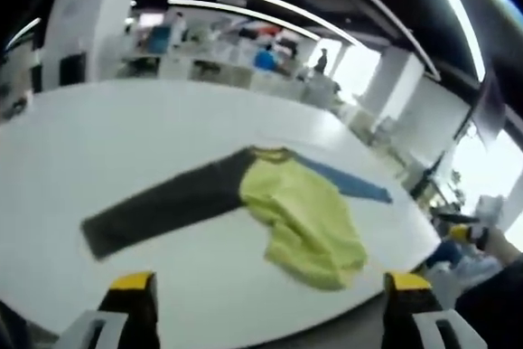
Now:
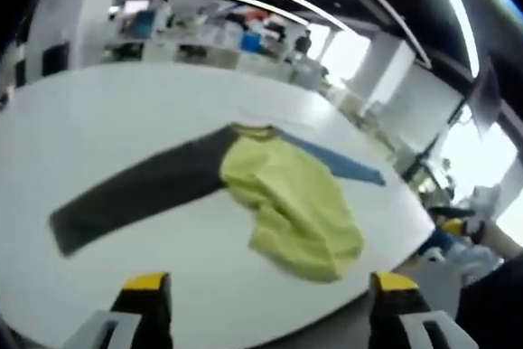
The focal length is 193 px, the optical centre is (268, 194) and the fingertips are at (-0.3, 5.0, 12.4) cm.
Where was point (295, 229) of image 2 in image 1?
[305, 244]
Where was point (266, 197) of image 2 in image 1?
[280, 215]
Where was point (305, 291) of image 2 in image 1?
[314, 298]
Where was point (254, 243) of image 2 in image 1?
[269, 256]
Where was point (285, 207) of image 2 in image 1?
[297, 224]
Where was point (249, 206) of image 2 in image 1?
[265, 223]
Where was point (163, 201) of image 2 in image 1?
[188, 216]
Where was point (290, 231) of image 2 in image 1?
[301, 245]
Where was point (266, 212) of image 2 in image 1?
[280, 229]
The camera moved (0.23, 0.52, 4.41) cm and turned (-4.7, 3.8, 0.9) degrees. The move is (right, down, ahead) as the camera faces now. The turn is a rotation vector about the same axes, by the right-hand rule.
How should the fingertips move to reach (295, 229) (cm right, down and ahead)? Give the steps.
Same point in image 1: (305, 244)
Lens distortion: small
Corrected for the turn = (305, 244) rotated by (4.7, -3.8, -0.9) degrees = (292, 227)
Disparity in x = 292 − 295 = -3 px, too small to triangulate
Depth ≈ 30.9 cm
Right of the camera = (x − centre x) × depth / focal length = (295 − 268) × 30.9 / 193 = 4.3 cm
Down from the camera = (y − centre y) × depth / focal length = (229 − 194) × 30.9 / 193 = 5.6 cm
Offset = (right, down, depth) − fingertips = (4.3, 5.6, 30.9) − (-0.3, 5.0, 12.4) = (4.6, 0.6, 18.5) cm
Is that point where the fingertips would close? no
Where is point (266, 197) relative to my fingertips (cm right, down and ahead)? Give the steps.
Same point in image 1: (280, 215)
Lens distortion: small
Corrected for the turn = (280, 215) rotated by (4.7, -3.8, -0.9) degrees = (267, 199)
Disparity in y = 199 − 197 = 2 px, too small to triangulate
Depth ≈ 33.5 cm
Right of the camera = (x − centre x) × depth / focal length = (266 − 268) × 33.5 / 193 = -0.3 cm
Down from the camera = (y − centre y) × depth / focal length = (197 − 194) × 33.5 / 193 = 0.5 cm
Offset = (right, down, depth) − fingertips = (-0.3, 0.5, 33.5) − (-0.3, 5.0, 12.4) = (0.0, -4.5, 21.1) cm
Is that point where the fingertips would close? no
